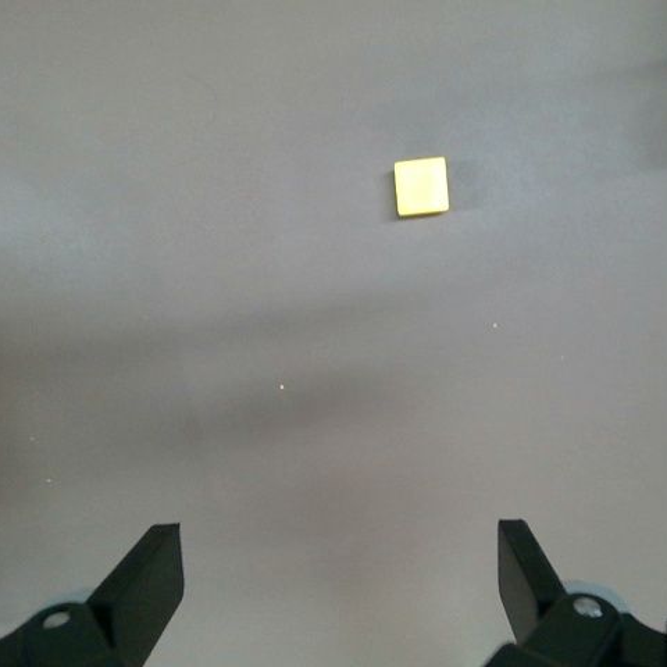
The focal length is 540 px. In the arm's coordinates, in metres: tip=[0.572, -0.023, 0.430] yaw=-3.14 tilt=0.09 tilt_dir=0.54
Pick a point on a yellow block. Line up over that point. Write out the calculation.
Yellow block: pixel (420, 179)
Spot straight below the gripper: (393, 325)
Error right in the image ≈ 0.028 m
Error up in the image ≈ 0.150 m
Image right, in the arm's axes = (cos(yaw), sin(yaw)) = (cos(-3.14), sin(-3.14)) = (-1.000, -0.002)
Image up, in the arm's axes = (-sin(yaw), cos(yaw)) = (0.002, -1.000)
Move = error right · image right + error up · image up = 0.028 · (-1.000, -0.002) + 0.150 · (0.002, -1.000) = (-0.028, -0.150) m
New position = tip + move = (0.572, -0.023) + (-0.028, -0.150) = (0.544, -0.173) m
Distance to move = √((-0.028)² + (-0.150)²) = 0.153 m
Lined up already (within 0.02 m)? 0.153 ≥ 0.02, so no
